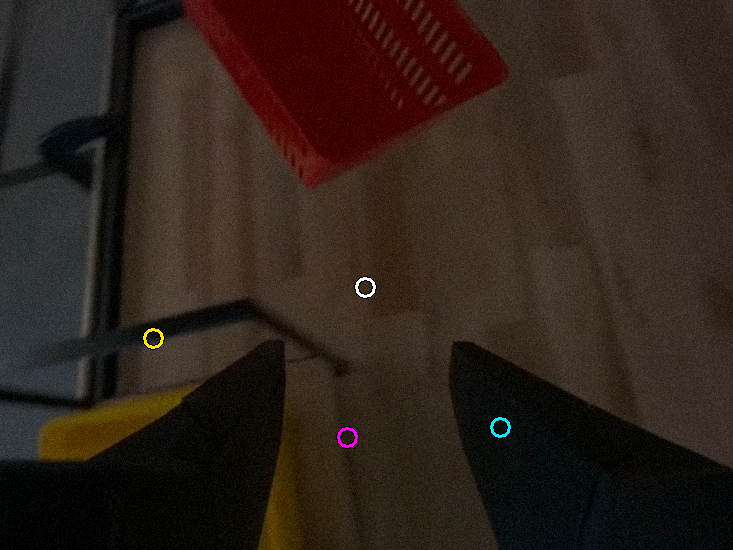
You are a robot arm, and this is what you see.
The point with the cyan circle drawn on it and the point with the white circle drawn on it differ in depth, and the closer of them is the point with the cyan circle drawn on it.
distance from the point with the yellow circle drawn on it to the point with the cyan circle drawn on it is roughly 21.7 centimeters
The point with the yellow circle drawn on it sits 25.3 centimeters from the camera.
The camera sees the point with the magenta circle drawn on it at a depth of 36.6 centimeters.
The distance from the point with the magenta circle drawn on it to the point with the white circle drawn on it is 11.5 centimeters.
